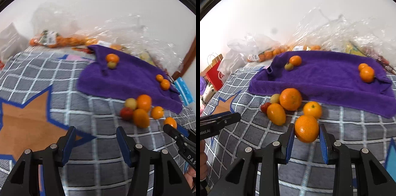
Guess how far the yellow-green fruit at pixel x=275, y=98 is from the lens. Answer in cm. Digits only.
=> 18.0
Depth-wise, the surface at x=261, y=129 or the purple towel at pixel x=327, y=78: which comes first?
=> surface at x=261, y=129
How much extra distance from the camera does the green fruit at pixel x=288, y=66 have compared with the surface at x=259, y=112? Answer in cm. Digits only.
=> 8.3
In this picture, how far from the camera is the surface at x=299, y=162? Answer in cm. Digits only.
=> 10.8
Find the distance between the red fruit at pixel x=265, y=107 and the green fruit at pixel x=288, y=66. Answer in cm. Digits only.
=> 15.0
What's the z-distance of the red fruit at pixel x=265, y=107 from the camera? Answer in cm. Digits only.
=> 17.2
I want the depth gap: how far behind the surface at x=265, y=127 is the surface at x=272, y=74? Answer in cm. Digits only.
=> 9.1
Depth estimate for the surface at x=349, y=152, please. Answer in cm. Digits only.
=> 5.7
